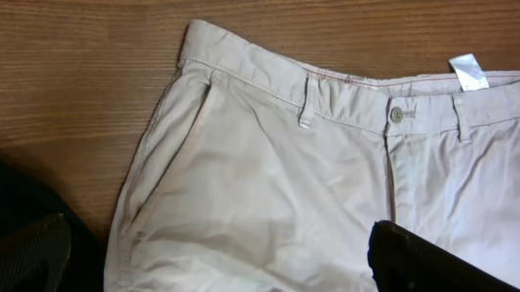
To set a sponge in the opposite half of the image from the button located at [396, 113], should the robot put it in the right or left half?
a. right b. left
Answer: b.
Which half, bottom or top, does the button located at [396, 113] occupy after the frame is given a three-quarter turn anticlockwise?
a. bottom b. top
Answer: a.
